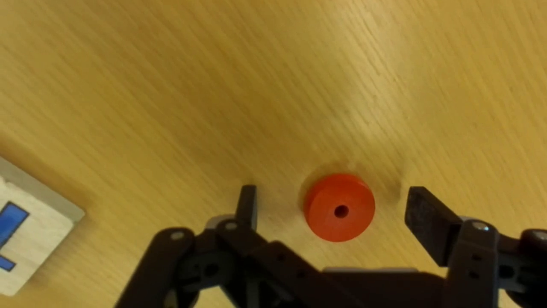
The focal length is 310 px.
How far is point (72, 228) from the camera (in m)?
0.148
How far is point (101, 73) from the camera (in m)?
0.139
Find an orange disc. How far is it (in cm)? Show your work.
Position in the image: (340, 198)
Edges: (306, 221), (372, 193)
Apparent size = sqrt((372 - 306)**2 + (221 - 193)**2) = 72 px
True size ~ 3.7 cm
Distance from the camera = focal length * true size / apparent size = 310 * 3.7 / 72 = 15.9 cm
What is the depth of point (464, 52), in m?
0.154
